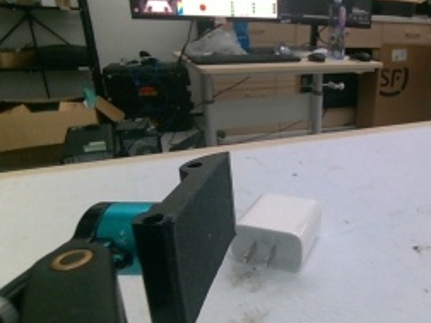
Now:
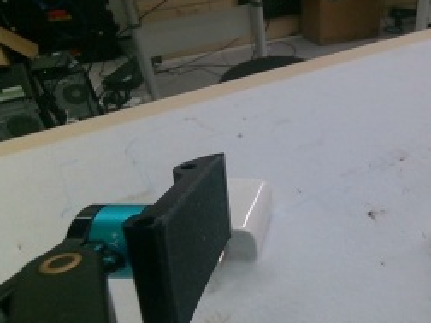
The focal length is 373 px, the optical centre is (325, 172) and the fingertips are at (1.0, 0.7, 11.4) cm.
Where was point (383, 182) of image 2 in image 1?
out of view
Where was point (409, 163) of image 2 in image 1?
out of view
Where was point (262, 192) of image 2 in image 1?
[312, 209]
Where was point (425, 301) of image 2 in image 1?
out of view
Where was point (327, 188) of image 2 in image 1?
[374, 223]
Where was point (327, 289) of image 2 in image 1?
[368, 305]
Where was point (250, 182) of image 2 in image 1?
[299, 200]
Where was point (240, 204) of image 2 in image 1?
[287, 217]
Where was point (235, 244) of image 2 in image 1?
[282, 249]
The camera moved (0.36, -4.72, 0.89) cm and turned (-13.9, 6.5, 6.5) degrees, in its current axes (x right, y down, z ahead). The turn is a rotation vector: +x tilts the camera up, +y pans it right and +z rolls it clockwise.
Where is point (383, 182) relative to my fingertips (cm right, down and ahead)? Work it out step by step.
Match in image 1: out of view, so can't triangulate
Estimated depth ≈ 29.4 cm
Right of the camera = (x - centre x) · depth / focal length = (383 - 325) · 29.4 / 373 = 4.6 cm
Down from the camera = (y - centre y) · depth / focal length = (182 - 172) · 29.4 / 373 = 0.8 cm
From the fingertips = (right, down, depth) - fingertips = (4.6, 0.8, 29.4) - (1.0, 0.7, 11.4) = (3.6, 0.1, 18.0) cm
Between the fingers? no
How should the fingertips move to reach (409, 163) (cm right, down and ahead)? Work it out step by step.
Match in image 1: out of view, so can't triangulate
Estimated depth ≈ 31.5 cm
Right of the camera = (x - centre x) · depth / focal length = (409 - 325) · 31.5 / 373 = 7.1 cm
Down from the camera = (y - centre y) · depth / focal length = (163 - 172) · 31.5 / 373 = -0.8 cm
From the fingertips = (right, down, depth) - fingertips = (7.1, -0.8, 31.5) - (1.0, 0.7, 11.4) = (6.1, -1.5, 20.1) cm
Between the fingers? no
